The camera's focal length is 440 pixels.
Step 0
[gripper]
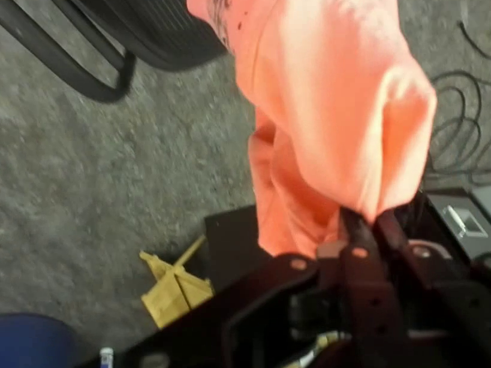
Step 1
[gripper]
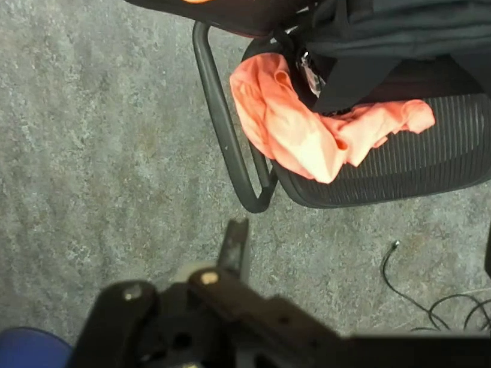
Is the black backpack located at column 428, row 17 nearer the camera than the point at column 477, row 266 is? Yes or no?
yes
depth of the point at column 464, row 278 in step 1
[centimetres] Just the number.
155.6
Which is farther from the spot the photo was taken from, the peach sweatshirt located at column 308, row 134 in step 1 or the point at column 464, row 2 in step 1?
peach sweatshirt located at column 308, row 134 in step 1
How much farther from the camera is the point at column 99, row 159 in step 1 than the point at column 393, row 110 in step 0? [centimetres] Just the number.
150.7
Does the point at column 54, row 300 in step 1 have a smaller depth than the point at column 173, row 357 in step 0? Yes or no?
no
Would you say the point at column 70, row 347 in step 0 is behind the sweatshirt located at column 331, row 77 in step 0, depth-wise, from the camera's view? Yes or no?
yes
